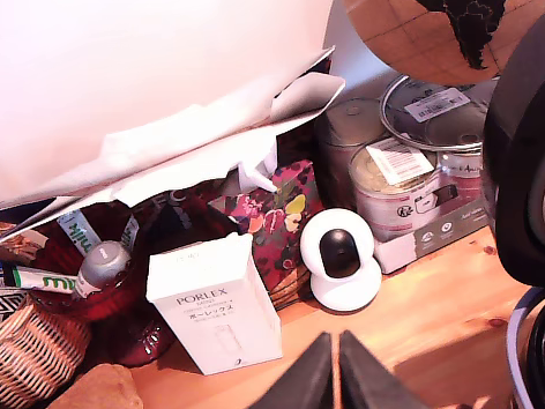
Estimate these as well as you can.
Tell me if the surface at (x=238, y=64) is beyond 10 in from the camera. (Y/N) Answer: Y
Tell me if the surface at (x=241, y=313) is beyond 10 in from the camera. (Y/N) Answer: Y
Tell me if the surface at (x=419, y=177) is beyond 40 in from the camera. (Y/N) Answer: N
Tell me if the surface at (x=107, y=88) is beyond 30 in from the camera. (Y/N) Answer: N
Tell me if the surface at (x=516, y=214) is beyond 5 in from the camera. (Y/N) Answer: Y
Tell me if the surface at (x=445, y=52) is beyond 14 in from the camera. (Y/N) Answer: Y
